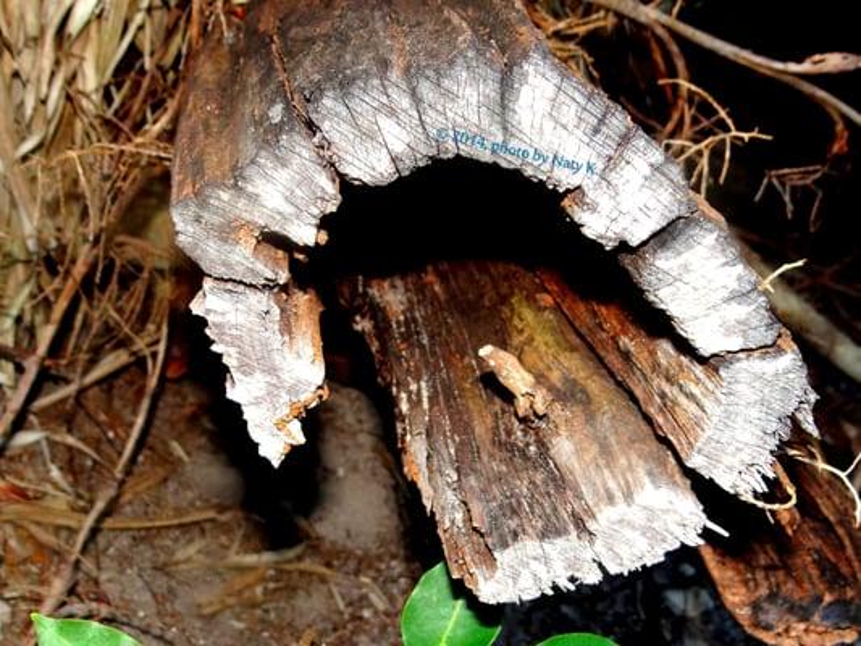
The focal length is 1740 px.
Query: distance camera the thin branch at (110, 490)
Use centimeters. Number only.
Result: 99.4
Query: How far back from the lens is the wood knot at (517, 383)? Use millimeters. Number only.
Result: 788
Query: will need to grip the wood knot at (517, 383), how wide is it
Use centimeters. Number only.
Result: 1.2
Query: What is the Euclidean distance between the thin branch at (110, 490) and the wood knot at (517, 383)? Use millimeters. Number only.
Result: 311
